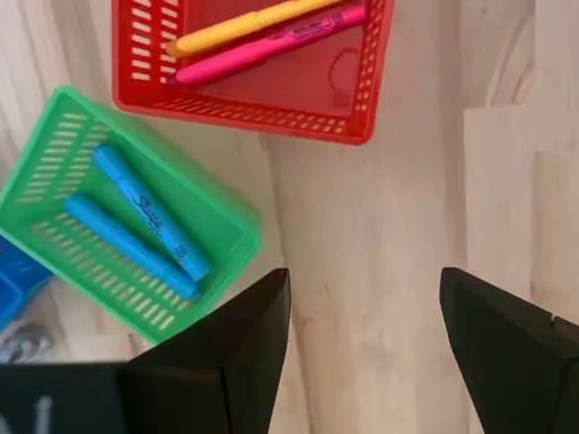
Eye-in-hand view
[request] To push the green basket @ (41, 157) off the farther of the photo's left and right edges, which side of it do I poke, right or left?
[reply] Left
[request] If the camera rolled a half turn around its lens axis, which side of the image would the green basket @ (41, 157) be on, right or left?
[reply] Right
